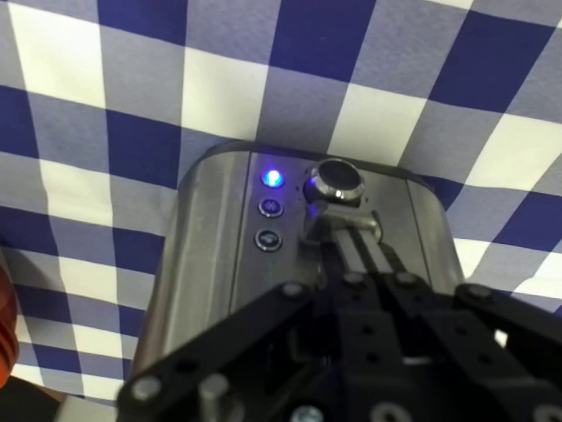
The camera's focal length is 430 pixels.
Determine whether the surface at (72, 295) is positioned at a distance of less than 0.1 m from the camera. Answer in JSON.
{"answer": false}

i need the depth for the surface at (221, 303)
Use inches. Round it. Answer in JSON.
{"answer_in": 6}

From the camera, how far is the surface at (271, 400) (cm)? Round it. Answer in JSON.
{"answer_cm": 11}

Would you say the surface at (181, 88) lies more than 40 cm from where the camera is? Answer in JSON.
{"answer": false}

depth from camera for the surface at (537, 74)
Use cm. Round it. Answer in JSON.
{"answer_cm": 20}

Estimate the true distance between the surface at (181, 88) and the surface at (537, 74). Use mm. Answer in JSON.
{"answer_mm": 170}

